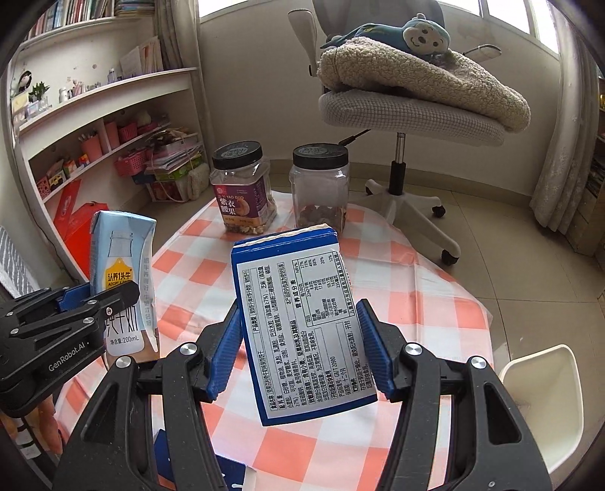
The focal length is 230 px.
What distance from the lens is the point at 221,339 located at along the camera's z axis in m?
0.087

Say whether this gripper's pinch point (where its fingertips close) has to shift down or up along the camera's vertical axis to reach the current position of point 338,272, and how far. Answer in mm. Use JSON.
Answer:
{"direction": "up", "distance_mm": 24}

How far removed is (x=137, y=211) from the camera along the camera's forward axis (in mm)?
1213

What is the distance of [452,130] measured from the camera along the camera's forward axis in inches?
14.07

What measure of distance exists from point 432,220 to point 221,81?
131.8 centimetres

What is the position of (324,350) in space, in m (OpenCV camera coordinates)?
(0.010, 0.047, 0.100)

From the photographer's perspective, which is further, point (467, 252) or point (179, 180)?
point (179, 180)

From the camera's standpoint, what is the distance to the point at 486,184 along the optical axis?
3.283 feet

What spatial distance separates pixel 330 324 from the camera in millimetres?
104

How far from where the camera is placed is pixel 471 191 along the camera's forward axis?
3.460 feet

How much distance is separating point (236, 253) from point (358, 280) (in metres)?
0.267

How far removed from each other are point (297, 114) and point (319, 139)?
0.185 meters

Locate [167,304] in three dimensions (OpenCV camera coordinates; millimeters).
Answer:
(-226, 97, 336)

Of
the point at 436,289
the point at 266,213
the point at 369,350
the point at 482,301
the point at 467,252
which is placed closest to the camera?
the point at 369,350

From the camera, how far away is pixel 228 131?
1.224m

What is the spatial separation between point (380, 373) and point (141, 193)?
5.364ft

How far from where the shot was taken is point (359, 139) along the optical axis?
44.23 inches

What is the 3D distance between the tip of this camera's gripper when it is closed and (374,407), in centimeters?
17.8

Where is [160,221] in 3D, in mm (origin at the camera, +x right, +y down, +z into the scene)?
(-753, -137, 1074)

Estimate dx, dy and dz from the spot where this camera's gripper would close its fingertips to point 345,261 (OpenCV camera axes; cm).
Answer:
(7.1, -1.3, 25.4)

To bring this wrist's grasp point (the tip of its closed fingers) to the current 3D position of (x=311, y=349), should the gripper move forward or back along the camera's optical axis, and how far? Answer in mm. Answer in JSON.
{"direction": "back", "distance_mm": 30}

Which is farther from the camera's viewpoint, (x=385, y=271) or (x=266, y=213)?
(x=266, y=213)

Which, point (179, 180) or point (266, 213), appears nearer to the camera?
point (266, 213)

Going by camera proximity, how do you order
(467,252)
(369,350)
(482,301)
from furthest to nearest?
(467,252) → (482,301) → (369,350)

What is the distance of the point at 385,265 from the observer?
367 mm

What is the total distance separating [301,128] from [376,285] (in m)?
1.075

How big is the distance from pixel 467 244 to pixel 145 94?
154.8 cm
